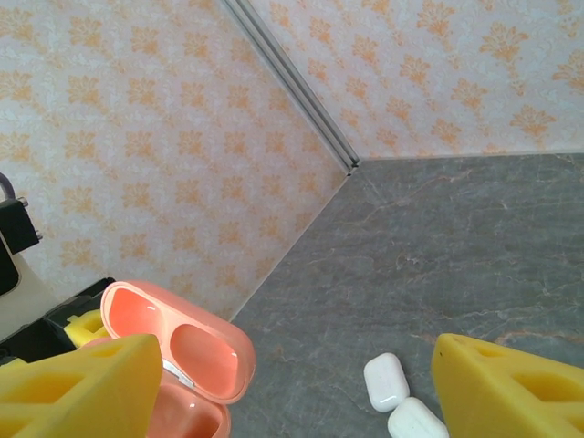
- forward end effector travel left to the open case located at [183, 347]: 1.6 cm
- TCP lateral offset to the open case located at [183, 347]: 3.6 cm to the left
